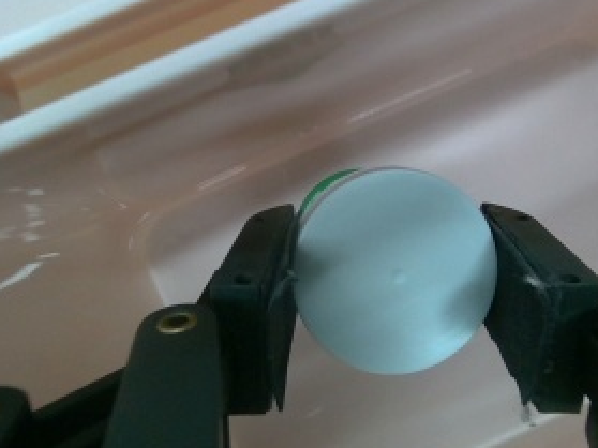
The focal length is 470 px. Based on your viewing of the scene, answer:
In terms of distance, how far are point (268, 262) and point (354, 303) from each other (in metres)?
0.02

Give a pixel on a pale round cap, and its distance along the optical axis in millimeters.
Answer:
(393, 266), 88 millimeters

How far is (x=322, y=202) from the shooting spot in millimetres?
89

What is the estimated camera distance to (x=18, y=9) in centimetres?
17.8

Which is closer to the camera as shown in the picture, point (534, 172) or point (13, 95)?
point (13, 95)

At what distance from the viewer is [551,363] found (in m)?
0.07

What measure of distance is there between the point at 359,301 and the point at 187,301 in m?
0.12

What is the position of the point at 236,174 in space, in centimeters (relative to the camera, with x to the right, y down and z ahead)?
(-2.3, -1.9, 18.2)

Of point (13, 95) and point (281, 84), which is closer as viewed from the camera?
point (13, 95)

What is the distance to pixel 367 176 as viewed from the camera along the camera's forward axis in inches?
3.49

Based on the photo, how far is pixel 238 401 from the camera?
7.9cm

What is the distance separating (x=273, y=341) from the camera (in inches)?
3.08

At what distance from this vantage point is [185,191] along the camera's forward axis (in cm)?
18.4

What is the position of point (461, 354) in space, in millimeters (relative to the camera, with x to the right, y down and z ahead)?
(67, 54, 188)

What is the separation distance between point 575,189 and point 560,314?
134 millimetres

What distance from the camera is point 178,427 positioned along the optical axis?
5.3 cm

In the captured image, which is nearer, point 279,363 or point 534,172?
point 279,363

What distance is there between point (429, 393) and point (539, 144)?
11.1 centimetres
